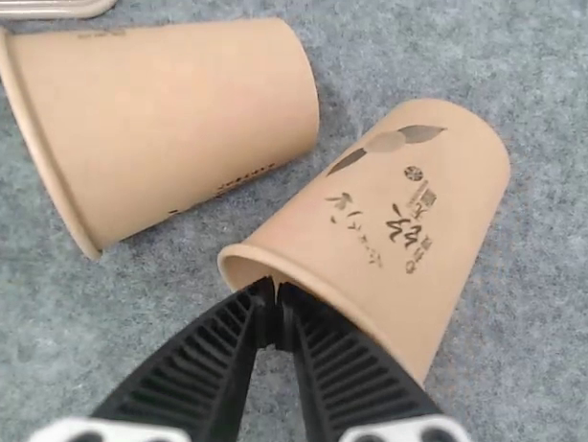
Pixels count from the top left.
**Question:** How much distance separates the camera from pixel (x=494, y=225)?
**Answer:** Approx. 0.193 meters

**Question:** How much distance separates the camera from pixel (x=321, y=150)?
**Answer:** Approx. 0.196 meters

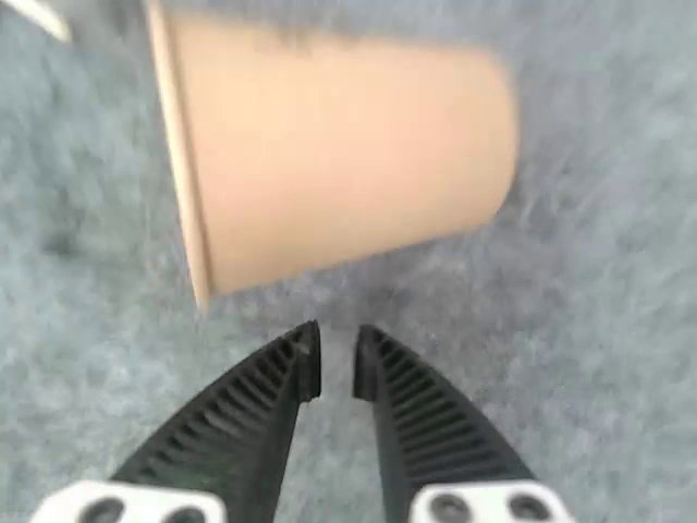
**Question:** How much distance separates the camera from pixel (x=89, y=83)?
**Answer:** Approx. 0.167 meters

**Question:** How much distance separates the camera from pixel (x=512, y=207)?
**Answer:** Approx. 0.185 meters

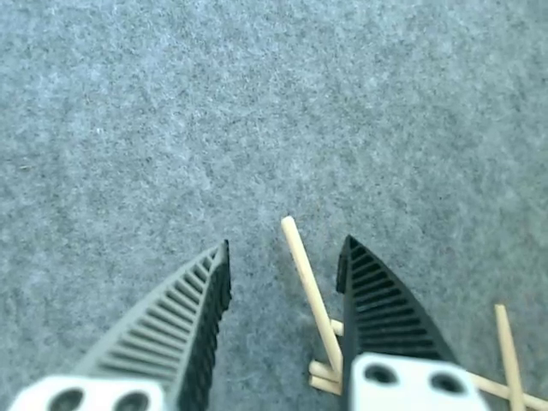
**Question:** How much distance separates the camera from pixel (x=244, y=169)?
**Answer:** Approx. 0.161 meters

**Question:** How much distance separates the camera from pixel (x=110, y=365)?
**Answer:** Approx. 0.080 meters

